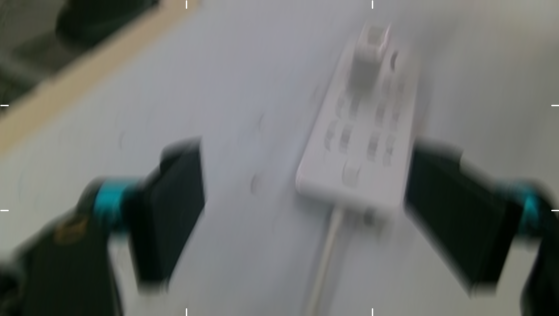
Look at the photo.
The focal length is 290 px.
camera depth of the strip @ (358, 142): 26.0 cm
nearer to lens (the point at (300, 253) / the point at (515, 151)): The point at (300, 253)
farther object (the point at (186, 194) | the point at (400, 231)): The point at (400, 231)
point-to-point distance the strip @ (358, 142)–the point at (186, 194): 20.0 cm
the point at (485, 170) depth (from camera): 27.4 cm
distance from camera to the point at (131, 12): 86.5 cm
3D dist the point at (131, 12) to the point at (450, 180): 103.3 cm
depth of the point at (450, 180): 8.4 cm
